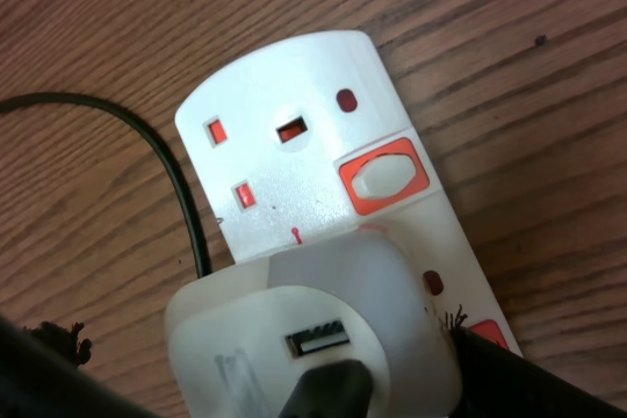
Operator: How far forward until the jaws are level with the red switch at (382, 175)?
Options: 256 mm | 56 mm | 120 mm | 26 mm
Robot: 26 mm
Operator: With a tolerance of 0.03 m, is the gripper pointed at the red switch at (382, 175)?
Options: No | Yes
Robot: No
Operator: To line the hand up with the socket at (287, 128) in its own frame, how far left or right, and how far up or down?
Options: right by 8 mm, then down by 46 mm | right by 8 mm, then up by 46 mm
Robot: right by 8 mm, then up by 46 mm
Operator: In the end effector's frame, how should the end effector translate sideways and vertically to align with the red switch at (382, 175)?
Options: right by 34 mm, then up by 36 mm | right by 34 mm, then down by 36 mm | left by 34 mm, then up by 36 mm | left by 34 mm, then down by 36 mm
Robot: right by 34 mm, then up by 36 mm
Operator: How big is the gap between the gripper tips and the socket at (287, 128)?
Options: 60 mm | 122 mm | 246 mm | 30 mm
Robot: 60 mm
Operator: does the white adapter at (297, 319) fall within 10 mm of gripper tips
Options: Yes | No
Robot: No
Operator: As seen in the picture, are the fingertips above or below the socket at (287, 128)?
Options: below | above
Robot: below
